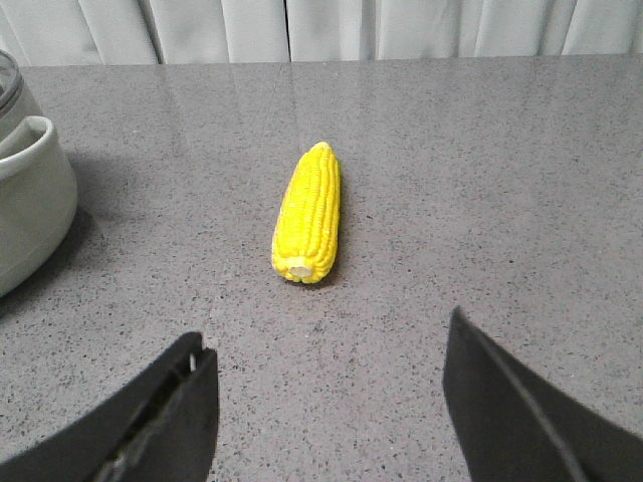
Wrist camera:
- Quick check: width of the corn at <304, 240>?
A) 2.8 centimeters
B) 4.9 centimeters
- B) 4.9 centimeters
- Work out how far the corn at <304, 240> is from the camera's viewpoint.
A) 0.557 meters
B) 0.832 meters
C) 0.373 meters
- C) 0.373 meters
